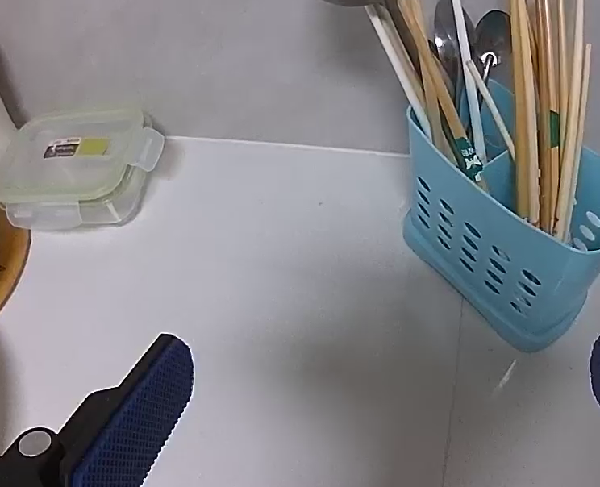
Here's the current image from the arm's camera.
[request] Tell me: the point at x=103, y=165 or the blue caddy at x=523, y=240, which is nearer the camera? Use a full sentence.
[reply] In the depth comparison of the point at x=103, y=165 and the blue caddy at x=523, y=240, the closer one is the blue caddy at x=523, y=240.
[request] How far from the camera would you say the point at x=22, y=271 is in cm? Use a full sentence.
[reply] Measured from the camera, the point at x=22, y=271 is 45.3 cm away.
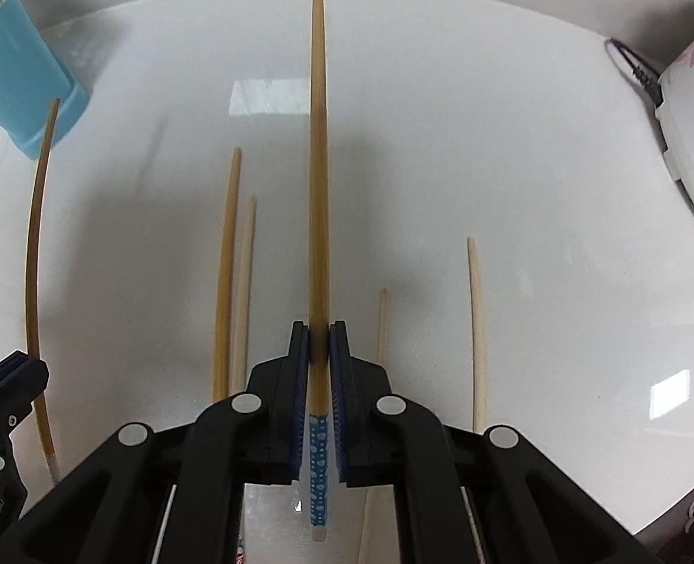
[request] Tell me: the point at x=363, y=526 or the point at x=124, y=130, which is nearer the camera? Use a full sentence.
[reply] In the depth comparison of the point at x=363, y=526 and the point at x=124, y=130, the closer one is the point at x=363, y=526.
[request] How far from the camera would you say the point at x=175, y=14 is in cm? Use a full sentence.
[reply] Measured from the camera, the point at x=175, y=14 is 24.0 cm away.
